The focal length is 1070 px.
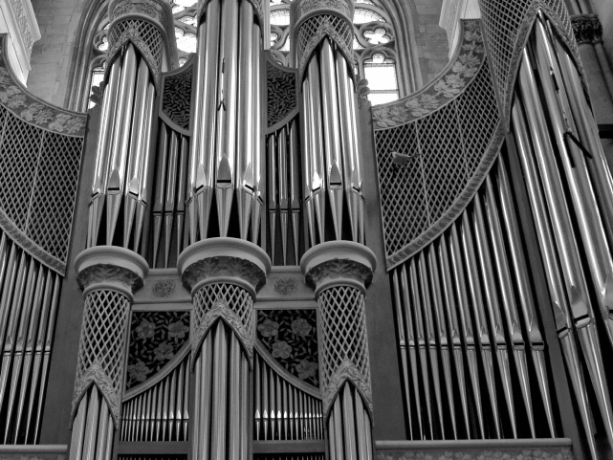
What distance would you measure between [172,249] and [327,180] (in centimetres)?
135

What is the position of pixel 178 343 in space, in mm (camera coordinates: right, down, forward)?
(-938, 833, 7760)

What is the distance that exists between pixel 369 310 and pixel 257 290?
93cm

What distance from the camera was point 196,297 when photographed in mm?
7472

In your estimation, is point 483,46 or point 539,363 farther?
point 483,46

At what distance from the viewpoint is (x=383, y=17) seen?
13918 millimetres

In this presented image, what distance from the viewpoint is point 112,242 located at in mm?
7990

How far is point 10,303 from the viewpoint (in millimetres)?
8148

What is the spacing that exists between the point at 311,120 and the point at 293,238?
3.60 feet

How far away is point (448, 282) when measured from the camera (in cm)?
827

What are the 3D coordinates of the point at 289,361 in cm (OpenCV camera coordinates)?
(-12, 94, 763)

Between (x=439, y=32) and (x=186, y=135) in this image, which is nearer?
(x=186, y=135)

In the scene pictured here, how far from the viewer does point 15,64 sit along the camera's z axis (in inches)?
437

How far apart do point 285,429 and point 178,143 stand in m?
2.99

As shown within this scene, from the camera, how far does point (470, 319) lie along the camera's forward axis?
798 cm

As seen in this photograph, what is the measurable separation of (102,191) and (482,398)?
3.27 metres

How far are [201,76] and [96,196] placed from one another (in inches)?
60.0

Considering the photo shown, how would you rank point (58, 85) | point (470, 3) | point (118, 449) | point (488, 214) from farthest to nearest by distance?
point (58, 85)
point (470, 3)
point (488, 214)
point (118, 449)

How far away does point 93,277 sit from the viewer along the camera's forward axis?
7.75 m

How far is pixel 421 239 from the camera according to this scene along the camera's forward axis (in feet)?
28.1

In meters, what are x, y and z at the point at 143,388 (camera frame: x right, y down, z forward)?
(-1.14, 1.11, 7.43)

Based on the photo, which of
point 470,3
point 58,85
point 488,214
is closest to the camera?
point 488,214
